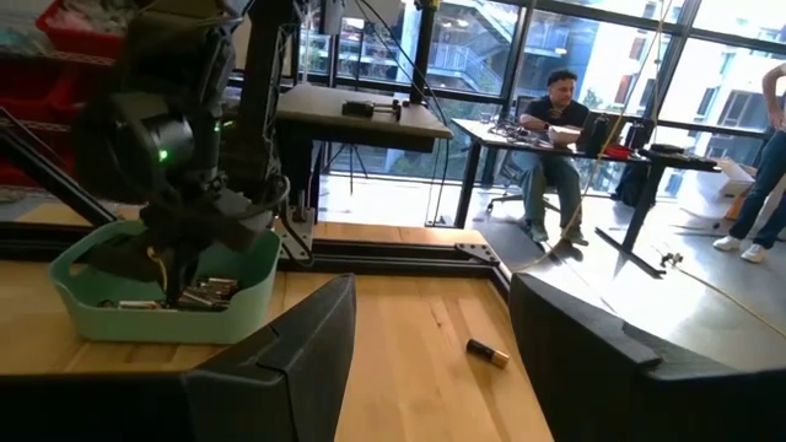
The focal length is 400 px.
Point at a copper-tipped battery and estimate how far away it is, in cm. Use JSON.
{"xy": [479, 349], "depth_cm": 45.8}
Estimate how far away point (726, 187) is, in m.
3.57
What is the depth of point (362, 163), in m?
3.47
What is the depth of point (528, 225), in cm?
299.9
